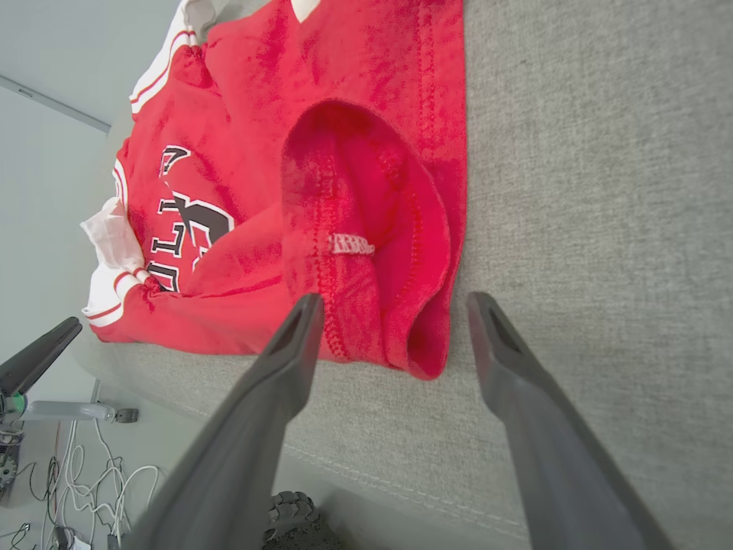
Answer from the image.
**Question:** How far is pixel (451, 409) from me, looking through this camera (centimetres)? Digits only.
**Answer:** 12.9

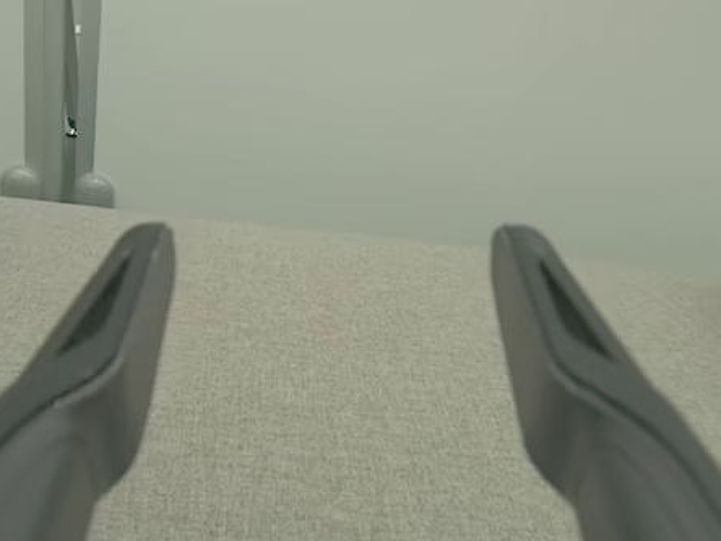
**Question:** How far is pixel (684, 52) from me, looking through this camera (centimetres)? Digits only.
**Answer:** 70.0

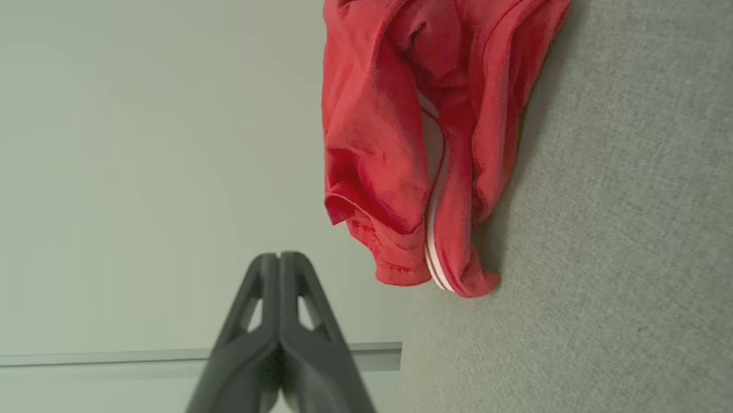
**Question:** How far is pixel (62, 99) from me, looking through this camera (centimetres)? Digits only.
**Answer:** 59.5

